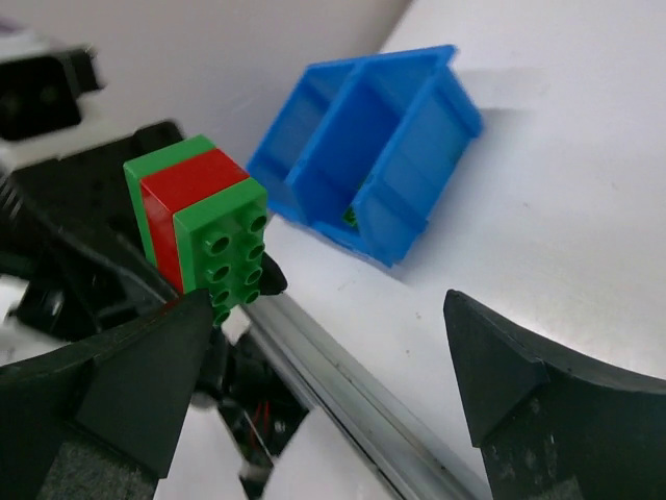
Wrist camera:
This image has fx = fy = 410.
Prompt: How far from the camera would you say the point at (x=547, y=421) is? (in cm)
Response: 7 cm

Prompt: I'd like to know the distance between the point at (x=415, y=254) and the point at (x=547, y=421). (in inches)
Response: 17 in

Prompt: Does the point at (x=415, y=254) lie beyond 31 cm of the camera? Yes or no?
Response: yes

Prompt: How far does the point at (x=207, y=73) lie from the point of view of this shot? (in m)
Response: 0.67 m

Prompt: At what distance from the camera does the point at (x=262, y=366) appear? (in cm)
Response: 55 cm

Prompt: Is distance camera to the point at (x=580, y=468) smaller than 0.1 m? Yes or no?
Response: yes

